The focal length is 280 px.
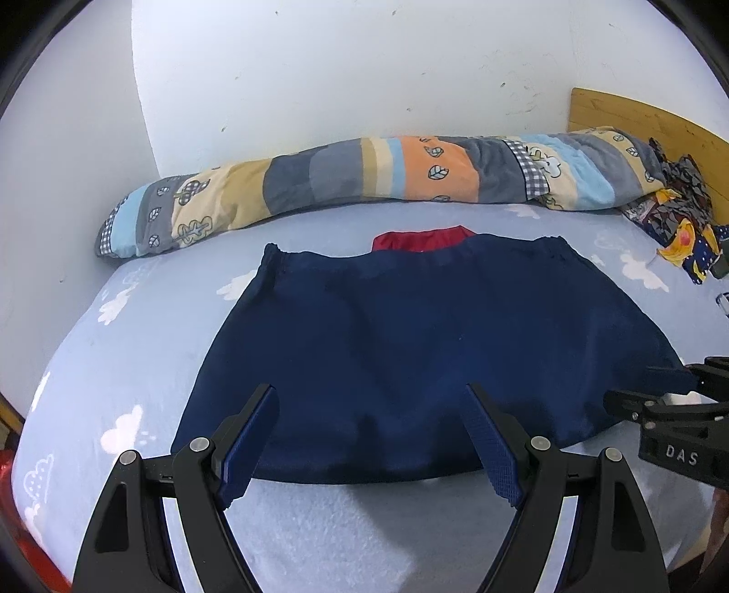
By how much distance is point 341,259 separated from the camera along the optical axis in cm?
41.3

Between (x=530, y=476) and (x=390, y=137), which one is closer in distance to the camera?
(x=530, y=476)

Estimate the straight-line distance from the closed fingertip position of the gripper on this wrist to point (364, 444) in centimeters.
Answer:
11.9

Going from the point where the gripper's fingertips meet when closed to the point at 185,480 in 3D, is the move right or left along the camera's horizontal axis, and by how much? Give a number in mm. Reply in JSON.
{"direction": "left", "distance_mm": 49}

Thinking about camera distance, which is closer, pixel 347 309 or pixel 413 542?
pixel 413 542

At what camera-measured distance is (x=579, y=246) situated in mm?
435

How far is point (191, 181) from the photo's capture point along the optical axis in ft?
1.929

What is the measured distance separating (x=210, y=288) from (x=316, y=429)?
0.355m

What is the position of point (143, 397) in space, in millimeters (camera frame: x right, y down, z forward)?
(-305, 120, 285)

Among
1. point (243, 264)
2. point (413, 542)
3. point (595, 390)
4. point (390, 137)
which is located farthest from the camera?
point (390, 137)

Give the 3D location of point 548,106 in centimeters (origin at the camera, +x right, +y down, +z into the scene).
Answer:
(82.0, -90.7, 82.0)

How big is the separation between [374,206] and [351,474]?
549mm

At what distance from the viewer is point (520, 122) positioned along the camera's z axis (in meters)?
0.895

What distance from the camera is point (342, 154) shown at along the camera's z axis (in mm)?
578

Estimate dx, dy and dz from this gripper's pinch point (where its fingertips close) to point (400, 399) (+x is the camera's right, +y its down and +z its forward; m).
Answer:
(0.031, 0.046, 0.116)

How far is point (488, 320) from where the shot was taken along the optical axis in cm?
29.8

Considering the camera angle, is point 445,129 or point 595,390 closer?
point 595,390

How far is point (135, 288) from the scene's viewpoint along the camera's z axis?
0.521 metres

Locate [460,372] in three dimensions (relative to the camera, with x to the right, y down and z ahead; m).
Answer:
(0.091, 0.061, 0.257)

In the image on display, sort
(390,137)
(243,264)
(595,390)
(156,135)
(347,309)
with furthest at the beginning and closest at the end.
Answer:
(156,135)
(390,137)
(243,264)
(347,309)
(595,390)

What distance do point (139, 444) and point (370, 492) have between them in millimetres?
281

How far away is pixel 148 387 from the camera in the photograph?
0.300 meters

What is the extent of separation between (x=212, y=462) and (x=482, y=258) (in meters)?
0.383

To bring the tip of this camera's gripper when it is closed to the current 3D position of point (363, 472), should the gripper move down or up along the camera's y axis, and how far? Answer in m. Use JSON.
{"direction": "down", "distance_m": 0.097}

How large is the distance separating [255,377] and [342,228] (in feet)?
1.223

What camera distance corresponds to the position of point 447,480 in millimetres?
198

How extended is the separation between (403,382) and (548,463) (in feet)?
0.658
